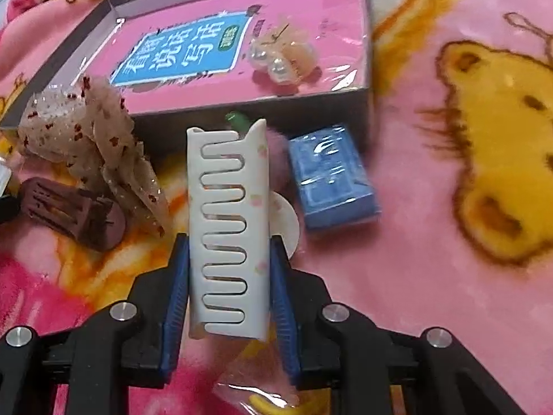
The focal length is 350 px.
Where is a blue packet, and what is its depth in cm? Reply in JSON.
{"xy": [331, 178], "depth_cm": 13.5}
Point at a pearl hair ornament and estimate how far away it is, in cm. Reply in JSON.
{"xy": [283, 59], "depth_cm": 20.1}
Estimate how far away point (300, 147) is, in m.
0.151
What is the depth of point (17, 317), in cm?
18.2
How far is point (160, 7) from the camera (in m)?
0.376
